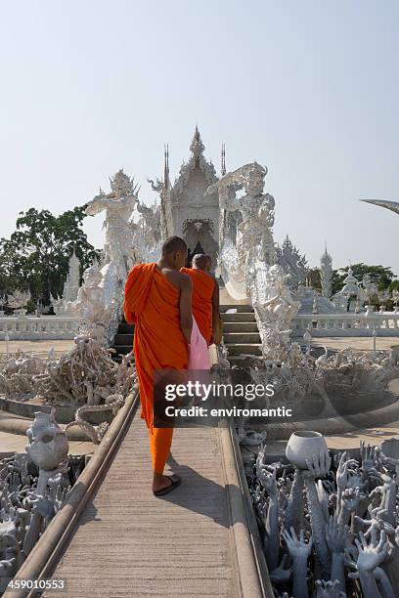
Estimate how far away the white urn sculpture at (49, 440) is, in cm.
311.7
